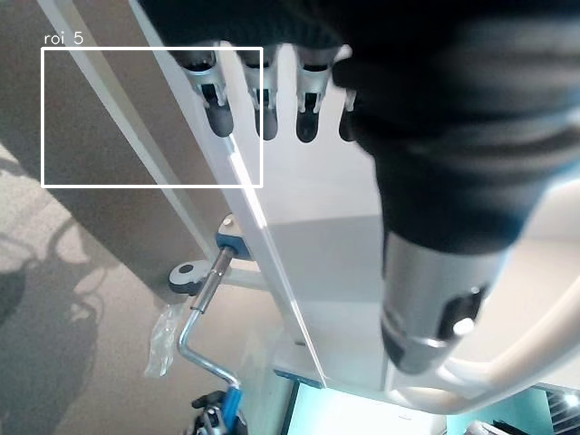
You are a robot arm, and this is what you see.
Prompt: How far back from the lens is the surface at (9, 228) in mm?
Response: Approx. 449 mm

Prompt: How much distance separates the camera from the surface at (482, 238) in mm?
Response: Approx. 63 mm

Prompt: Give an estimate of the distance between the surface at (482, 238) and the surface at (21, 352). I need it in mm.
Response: Approx. 711 mm

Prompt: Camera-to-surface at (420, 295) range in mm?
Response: Approx. 81 mm

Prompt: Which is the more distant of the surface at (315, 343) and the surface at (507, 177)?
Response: The surface at (315, 343)

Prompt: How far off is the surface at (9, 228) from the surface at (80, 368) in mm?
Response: Approx. 322 mm

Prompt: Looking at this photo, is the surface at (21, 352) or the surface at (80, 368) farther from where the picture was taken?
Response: The surface at (80, 368)

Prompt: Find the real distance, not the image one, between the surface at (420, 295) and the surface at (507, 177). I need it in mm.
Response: Approx. 40 mm

